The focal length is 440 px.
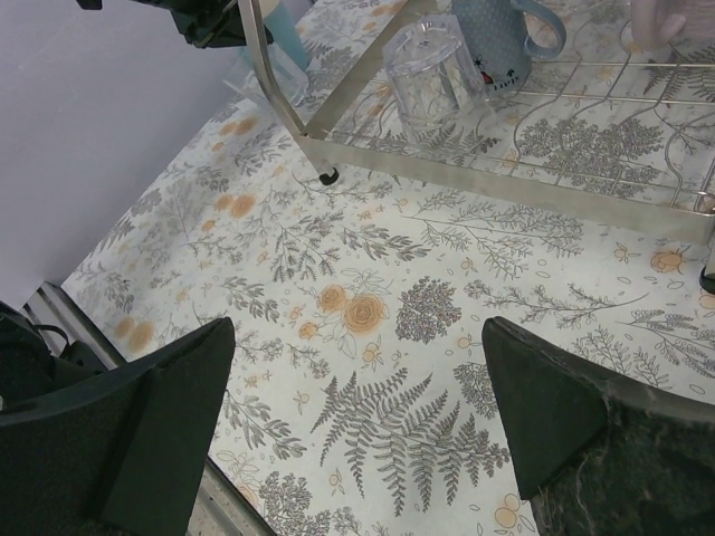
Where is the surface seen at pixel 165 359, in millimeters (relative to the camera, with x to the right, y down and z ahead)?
(-46, 20, 103)

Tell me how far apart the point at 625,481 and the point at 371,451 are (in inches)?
10.96

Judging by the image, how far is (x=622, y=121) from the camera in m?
0.389

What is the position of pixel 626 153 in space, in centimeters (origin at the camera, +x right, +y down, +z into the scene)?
(22.6, -10.2, 37.0)

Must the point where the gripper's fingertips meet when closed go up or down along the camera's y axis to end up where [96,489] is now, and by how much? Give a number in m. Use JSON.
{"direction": "down", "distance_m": 0.018}

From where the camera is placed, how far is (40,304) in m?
0.655

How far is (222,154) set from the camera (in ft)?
2.174

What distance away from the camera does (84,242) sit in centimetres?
71.2

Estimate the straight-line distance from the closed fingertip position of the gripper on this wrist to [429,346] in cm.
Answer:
21.5

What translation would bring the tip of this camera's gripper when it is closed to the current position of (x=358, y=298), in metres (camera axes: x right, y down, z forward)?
(-0.002, 0.005, 0.260)

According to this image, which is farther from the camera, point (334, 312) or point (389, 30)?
point (389, 30)

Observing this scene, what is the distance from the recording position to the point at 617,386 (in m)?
0.085

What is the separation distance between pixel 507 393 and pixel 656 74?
421 millimetres

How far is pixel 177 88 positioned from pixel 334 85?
11.73 inches

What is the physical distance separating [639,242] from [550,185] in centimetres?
9.6

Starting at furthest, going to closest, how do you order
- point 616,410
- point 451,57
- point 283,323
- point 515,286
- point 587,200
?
point 283,323
point 515,286
point 451,57
point 587,200
point 616,410

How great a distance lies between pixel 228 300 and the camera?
483 mm

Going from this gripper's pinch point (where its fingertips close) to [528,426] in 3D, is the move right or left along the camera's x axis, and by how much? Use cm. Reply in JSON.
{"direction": "right", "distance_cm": 4.3}

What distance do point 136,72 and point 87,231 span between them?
0.881ft

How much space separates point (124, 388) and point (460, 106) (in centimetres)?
33.3

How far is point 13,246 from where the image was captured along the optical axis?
644mm

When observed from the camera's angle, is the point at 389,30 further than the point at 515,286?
Yes

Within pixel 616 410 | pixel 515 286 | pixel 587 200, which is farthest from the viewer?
pixel 515 286

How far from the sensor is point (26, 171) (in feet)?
2.050

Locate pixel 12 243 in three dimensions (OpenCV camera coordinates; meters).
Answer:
(-0.518, -0.043, 0.642)

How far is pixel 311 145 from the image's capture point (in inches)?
18.17

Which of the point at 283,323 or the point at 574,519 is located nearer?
the point at 574,519
